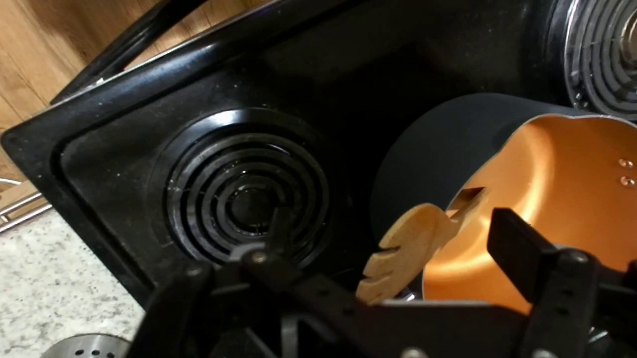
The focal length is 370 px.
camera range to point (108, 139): 12 in
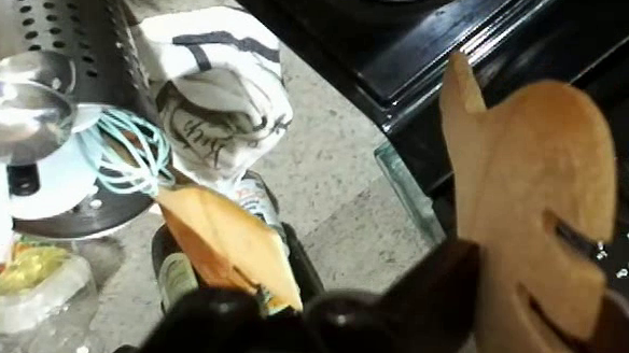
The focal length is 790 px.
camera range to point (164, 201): 18 in
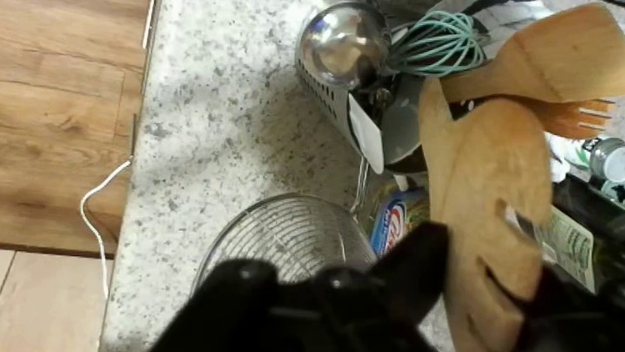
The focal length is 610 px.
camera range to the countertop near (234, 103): 24 in
